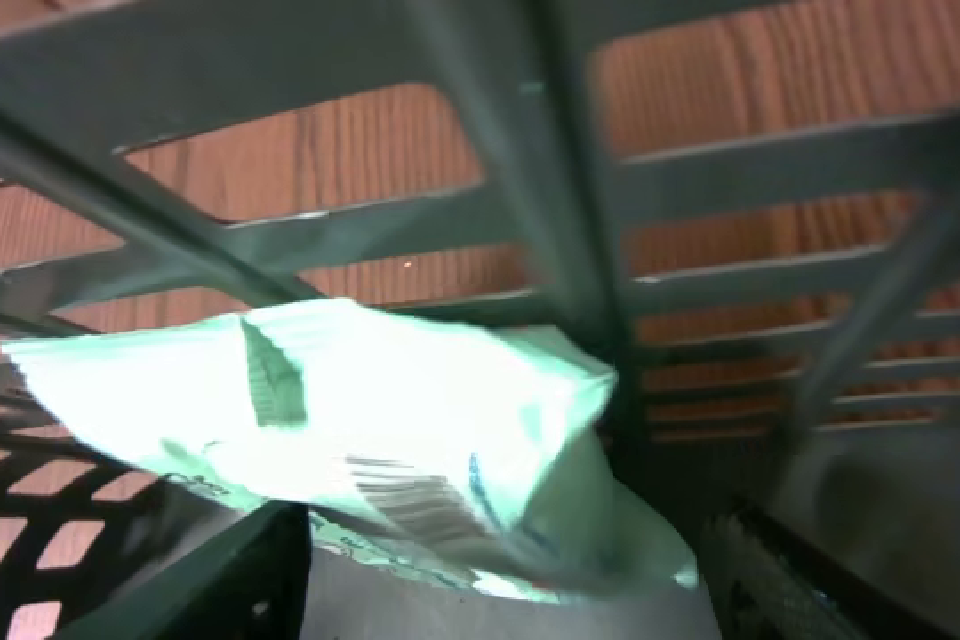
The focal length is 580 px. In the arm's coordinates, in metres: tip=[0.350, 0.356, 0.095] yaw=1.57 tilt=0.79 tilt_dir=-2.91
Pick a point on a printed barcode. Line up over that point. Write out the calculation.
Printed barcode: pixel (411, 502)
Spot straight below the gripper: (498, 525)
Gap right in the picture ≈ -0.002 m
Gap up in the picture ≈ 0.004 m
Picture right, in the arm's axes = (cos(yaw), sin(yaw)) = (cos(1.57), sin(1.57)) = (0.001, 1.000)
Picture up, in the arm's axes = (-sin(yaw), cos(yaw)) = (-1.000, 0.001)
Move = gap right × picture right + gap up × picture up = -0.002 × (0.001, 1.000) + 0.004 × (-1.000, 0.001) = (-0.004, -0.002) m
New position = tip + move = (0.350, 0.356) + (-0.004, -0.002) = (0.346, 0.354) m
Length of the move = √((-0.004)² + (-0.002)²) = 0.004 m
Already lined up (within 0.02 m)? 0.004 < 0.02, so yes
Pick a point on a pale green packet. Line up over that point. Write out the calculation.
Pale green packet: pixel (340, 427)
Spot straight below the gripper: (498, 525)
Gap right in the picture ≈ -0.009 m
Gap up in the picture ≈ 0.011 m
Picture right, in the arm's axes = (cos(yaw), sin(yaw)) = (cos(1.57), sin(1.57)) = (0.001, 1.000)
Picture up, in the arm's axes = (-sin(yaw), cos(yaw)) = (-1.000, 0.001)
Move = gap right × picture right + gap up × picture up = -0.009 × (0.001, 1.000) + 0.011 × (-1.000, 0.001) = (-0.011, -0.009) m
New position = tip + move = (0.350, 0.356) + (-0.011, -0.009) = (0.339, 0.347) m
Length of the move = √((-0.011)² + (-0.009)²) = 0.014 m
Already lined up (within 0.02 m)? 0.014 < 0.02, so yes
